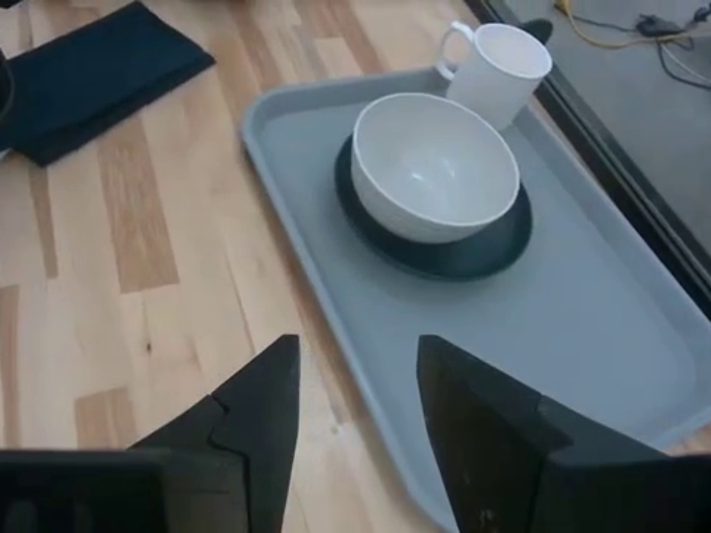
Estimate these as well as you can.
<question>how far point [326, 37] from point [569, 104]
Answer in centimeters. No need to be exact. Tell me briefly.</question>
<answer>~32 centimeters</answer>
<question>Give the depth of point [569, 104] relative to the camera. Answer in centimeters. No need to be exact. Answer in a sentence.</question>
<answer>I'd say 63 centimeters.</answer>
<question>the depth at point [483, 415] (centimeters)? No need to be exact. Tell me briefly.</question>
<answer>Maybe 8 centimeters.</answer>
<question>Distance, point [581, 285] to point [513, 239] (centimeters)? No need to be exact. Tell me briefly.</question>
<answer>Approximately 9 centimeters.</answer>
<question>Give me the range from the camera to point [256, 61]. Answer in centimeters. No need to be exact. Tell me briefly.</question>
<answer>About 55 centimeters.</answer>
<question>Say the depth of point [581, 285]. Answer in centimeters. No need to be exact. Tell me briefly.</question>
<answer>50 centimeters.</answer>
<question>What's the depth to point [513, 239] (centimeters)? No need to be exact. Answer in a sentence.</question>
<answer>Point [513, 239] sits about 47 centimeters away.</answer>
